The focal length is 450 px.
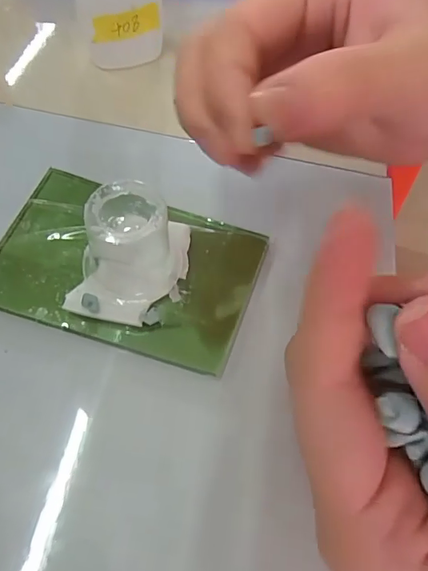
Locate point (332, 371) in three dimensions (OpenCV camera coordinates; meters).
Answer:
(0.025, 0.017, 0.101)

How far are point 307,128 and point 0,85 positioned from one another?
0.196 metres

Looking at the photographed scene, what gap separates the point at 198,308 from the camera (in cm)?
17.5

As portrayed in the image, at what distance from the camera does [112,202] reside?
0.150 meters

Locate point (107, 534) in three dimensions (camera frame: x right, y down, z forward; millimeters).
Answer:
(-33, 74, 150)

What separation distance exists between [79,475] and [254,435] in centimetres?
5.8

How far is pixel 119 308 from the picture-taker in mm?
169

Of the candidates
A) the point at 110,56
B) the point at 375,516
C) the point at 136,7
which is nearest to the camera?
the point at 375,516

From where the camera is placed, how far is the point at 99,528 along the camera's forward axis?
5.90 inches

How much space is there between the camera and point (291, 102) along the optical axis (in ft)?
0.364

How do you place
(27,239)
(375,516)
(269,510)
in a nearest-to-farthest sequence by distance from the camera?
(375,516)
(269,510)
(27,239)

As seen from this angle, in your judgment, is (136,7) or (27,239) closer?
(27,239)

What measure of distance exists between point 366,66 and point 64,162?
0.154 m

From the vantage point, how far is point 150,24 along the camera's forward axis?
0.225m

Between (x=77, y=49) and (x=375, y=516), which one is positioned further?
(x=77, y=49)

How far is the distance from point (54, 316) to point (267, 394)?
83mm

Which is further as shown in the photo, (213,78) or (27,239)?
(27,239)

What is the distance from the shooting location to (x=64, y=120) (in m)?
0.220

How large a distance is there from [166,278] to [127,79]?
134 millimetres

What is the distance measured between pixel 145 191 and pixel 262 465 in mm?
100

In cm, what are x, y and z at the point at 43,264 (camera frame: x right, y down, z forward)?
(-6.8, -1.0, 17.8)

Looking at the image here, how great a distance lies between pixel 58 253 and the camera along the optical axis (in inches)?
7.12

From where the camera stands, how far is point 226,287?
0.589ft
